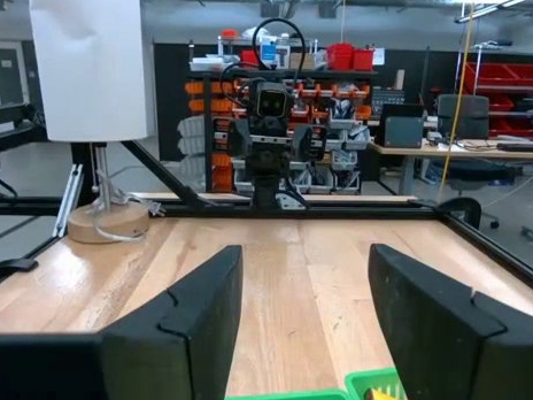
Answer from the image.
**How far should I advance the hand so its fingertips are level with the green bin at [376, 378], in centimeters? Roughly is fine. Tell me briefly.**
Approximately 11 centimeters.

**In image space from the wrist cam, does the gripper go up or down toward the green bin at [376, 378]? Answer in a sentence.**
That's a move down.

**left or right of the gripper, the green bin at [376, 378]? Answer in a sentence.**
The answer is right.

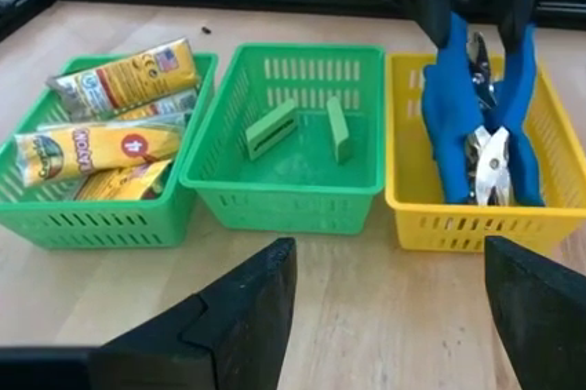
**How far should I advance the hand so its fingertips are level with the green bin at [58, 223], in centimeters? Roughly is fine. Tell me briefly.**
Approximately 13 centimeters.

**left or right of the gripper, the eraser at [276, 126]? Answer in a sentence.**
The answer is left.

